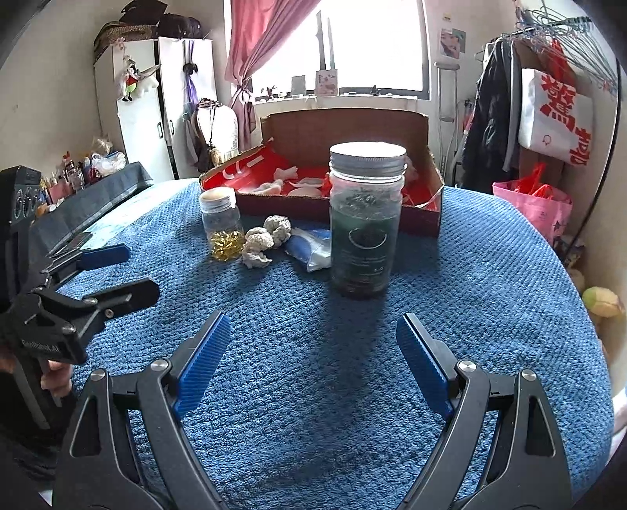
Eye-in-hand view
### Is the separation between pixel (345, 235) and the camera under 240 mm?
yes

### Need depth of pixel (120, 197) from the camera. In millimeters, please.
Around 1106 mm.

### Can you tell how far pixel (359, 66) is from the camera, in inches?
It's about 58.5 in away.

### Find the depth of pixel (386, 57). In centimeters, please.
The camera is 137.5 cm from pixel (386, 57).

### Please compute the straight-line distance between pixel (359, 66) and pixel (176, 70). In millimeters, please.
Close to 1477 mm.

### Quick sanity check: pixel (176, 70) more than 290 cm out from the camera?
no

